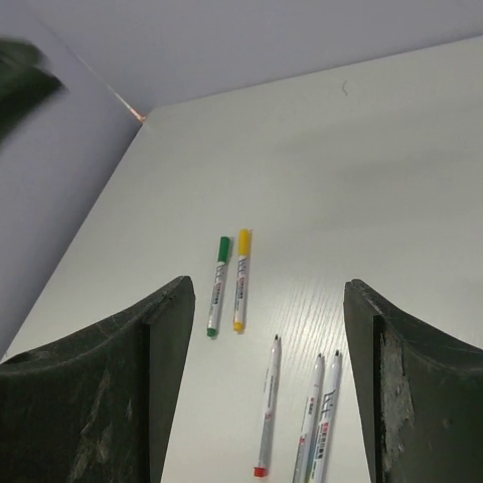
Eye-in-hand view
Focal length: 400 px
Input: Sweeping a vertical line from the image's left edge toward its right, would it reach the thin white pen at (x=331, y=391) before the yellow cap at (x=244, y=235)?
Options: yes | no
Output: no
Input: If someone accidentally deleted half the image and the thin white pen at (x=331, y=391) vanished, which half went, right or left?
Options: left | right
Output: right
